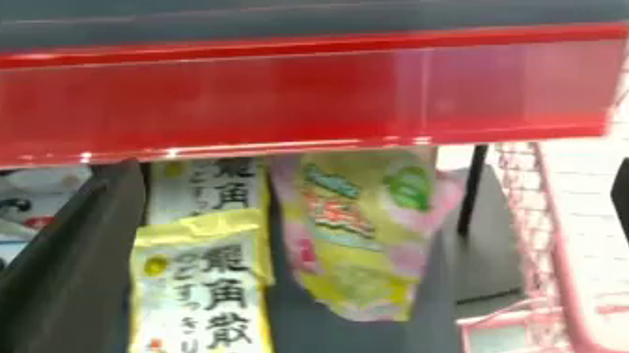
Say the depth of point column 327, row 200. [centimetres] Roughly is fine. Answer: approx. 48 centimetres
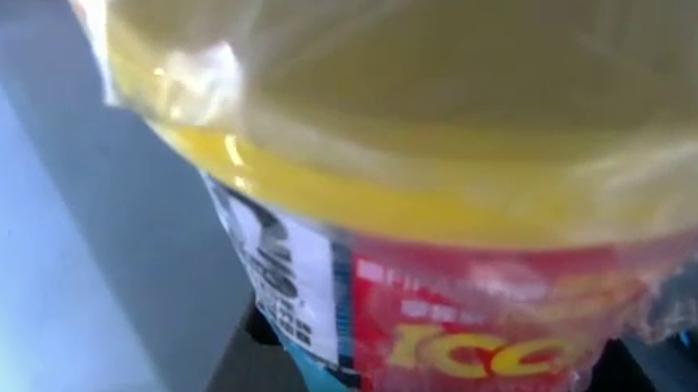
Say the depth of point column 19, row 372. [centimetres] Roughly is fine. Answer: approx. 25 centimetres
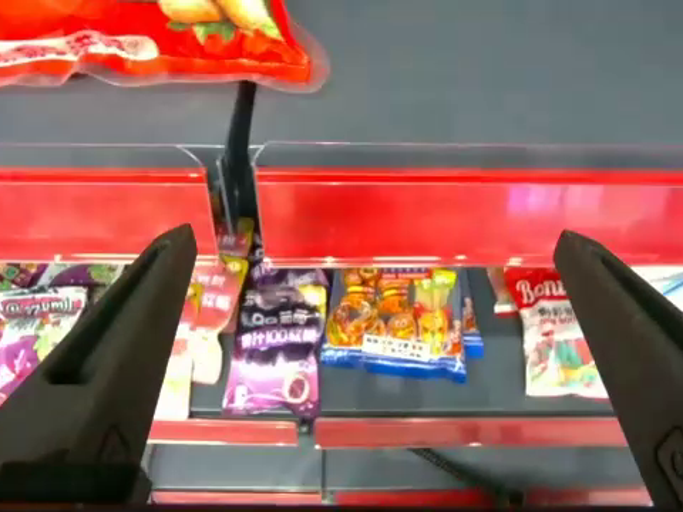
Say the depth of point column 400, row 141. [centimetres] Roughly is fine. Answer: approx. 17 centimetres
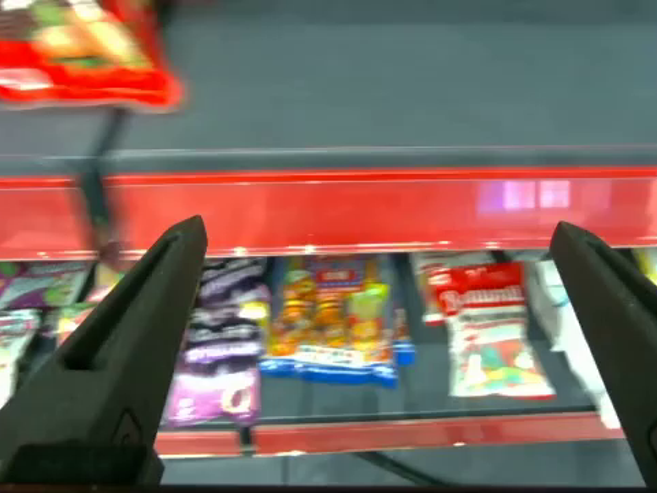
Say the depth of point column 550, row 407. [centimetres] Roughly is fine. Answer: approx. 52 centimetres
